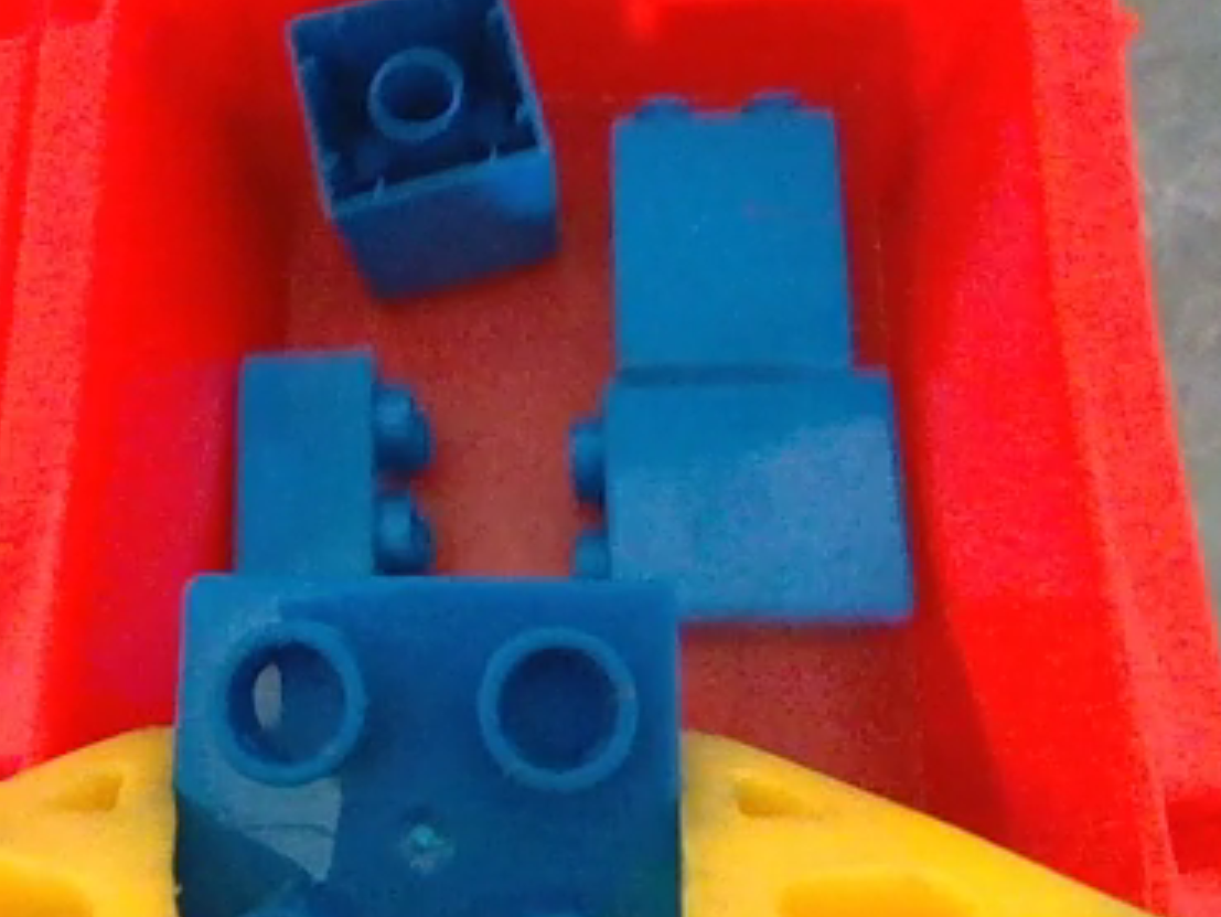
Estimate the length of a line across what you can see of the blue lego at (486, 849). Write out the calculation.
Physical size: about 3.0 cm
Edges: (177, 849), (676, 849)
Size in pixels = 676 - 177 = 499 px
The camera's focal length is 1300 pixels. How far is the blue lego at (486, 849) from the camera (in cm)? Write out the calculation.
Depth = focal length * physical size / size in pixels = 1300 * 3.0 / 499 = 7.8 cm
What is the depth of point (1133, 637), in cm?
11.7
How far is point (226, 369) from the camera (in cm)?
18.4
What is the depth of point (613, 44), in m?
0.206
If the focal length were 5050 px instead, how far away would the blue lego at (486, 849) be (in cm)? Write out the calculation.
Depth = focal length * physical size / size in pixels = 5050 * 3.0 / 499 = 30.4 cm
